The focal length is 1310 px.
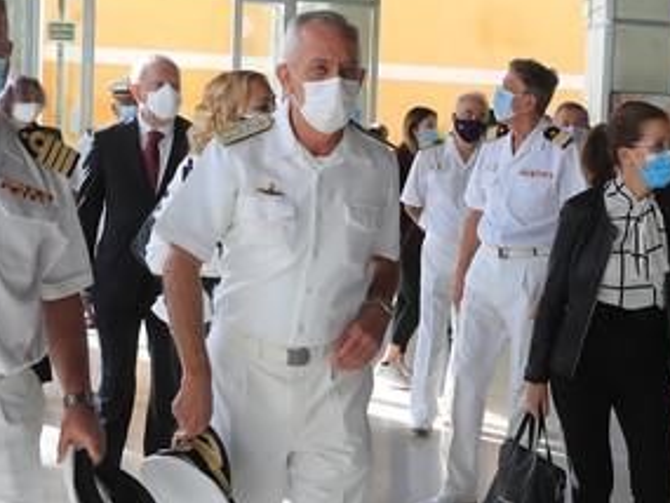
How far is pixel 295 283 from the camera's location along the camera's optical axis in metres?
2.95

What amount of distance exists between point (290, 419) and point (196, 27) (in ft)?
62.0

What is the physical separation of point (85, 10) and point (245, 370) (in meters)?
10.4

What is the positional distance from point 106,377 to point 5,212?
2.29m

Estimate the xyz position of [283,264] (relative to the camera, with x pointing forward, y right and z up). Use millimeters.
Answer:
(2957, -113, -29)

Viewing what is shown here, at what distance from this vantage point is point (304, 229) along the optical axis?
296 centimetres

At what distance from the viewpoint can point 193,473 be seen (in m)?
2.80

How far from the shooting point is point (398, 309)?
326 inches

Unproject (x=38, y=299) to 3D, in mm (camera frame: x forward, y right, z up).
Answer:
(2843, -614, -102)

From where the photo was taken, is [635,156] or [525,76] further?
[525,76]

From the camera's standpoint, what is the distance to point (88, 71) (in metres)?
12.8

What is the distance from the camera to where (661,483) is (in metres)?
3.69

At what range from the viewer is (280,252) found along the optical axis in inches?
117

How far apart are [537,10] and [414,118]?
17.6 metres

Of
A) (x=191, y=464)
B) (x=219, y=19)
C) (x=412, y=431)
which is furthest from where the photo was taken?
(x=219, y=19)

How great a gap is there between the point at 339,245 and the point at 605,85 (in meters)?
11.1

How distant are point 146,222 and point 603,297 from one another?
1.77 meters

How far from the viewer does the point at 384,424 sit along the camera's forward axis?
6926 mm

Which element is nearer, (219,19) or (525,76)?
(525,76)

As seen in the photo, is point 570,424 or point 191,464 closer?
point 191,464

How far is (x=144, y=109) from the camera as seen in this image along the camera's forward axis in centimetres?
495

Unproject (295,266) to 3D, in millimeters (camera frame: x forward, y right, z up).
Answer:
(2953, -87, -34)

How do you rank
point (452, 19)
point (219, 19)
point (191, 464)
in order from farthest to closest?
point (452, 19) > point (219, 19) > point (191, 464)
